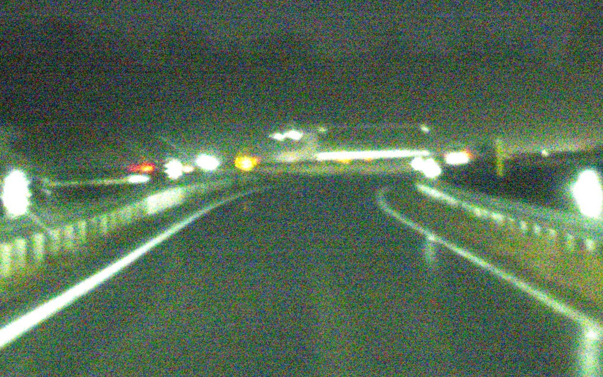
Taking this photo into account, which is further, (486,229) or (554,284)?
(486,229)

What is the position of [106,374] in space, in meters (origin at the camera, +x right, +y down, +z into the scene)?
(-1.39, 1.32, 10.42)

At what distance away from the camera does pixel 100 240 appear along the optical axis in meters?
24.1

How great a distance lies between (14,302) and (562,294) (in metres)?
6.22

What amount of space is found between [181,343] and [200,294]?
3.91 meters

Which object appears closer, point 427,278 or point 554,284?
point 554,284

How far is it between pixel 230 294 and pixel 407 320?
305 centimetres

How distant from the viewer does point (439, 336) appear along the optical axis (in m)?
12.9

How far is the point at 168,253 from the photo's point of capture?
22895 mm

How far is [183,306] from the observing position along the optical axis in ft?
48.6

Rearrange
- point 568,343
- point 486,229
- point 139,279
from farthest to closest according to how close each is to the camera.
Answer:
point 486,229
point 139,279
point 568,343

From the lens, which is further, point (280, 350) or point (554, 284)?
point (554, 284)

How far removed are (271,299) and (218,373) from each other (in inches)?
224

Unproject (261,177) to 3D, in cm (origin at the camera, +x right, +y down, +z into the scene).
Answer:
(-172, -48, 6265)

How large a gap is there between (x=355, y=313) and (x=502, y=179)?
134 feet

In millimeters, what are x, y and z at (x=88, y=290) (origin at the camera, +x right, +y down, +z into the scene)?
(-2375, 1129, 16260)

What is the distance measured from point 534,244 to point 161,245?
6904 millimetres

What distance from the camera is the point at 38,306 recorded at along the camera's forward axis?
14.8 m

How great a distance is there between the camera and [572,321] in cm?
1374

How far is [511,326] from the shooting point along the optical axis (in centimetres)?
1357

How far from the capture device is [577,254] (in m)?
19.0

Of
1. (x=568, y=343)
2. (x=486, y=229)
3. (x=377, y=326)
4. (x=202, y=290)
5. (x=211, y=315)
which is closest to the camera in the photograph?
(x=568, y=343)

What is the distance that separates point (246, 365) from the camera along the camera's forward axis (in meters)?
11.1
